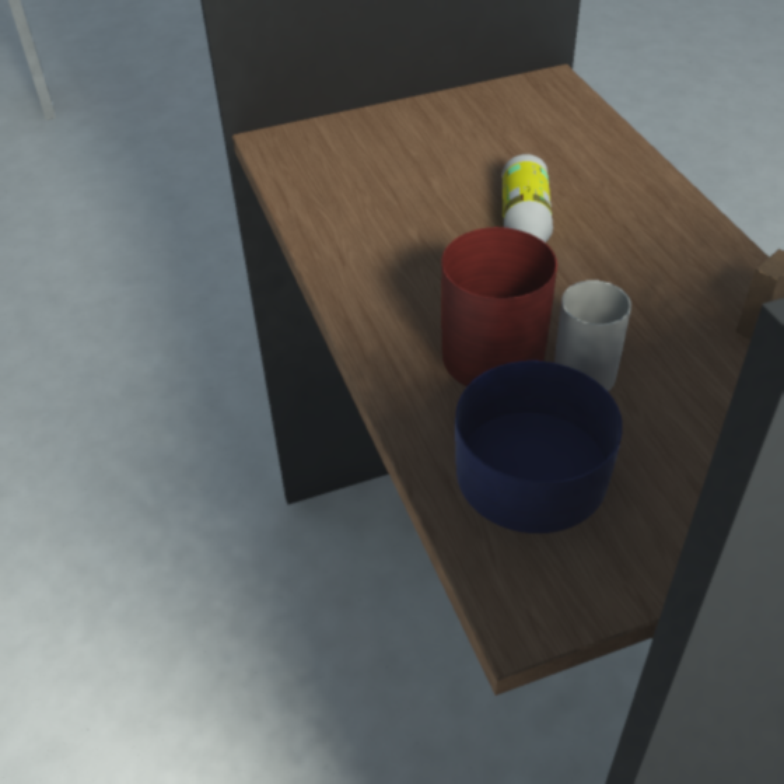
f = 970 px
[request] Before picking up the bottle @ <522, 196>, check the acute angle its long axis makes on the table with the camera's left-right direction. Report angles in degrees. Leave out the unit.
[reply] 87
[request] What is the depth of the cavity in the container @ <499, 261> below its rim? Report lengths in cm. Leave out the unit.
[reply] 12.7
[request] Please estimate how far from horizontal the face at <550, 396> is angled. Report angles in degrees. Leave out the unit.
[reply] 88
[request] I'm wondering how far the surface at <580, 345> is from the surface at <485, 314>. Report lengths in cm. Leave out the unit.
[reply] 10.4
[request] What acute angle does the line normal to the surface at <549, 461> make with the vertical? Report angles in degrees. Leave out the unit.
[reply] 0
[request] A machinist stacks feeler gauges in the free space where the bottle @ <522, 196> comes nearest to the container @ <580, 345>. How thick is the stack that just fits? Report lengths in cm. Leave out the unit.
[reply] 13.8
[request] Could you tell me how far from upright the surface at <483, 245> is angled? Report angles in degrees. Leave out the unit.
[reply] 0
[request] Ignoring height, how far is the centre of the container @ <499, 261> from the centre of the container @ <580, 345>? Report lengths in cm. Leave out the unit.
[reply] 10.1
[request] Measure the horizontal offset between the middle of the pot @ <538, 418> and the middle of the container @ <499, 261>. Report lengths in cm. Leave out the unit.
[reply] 16.7
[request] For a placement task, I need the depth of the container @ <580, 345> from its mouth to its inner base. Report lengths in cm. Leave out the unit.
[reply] 10.0
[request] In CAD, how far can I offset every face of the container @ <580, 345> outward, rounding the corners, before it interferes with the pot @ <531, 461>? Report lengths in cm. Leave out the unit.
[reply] 4.0
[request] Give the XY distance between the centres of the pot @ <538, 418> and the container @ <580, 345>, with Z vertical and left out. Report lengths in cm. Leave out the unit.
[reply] 15.1
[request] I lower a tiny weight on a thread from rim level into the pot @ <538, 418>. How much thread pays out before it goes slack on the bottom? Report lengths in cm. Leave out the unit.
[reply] 7.0
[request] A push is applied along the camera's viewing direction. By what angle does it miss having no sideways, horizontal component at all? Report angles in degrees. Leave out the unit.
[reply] 44
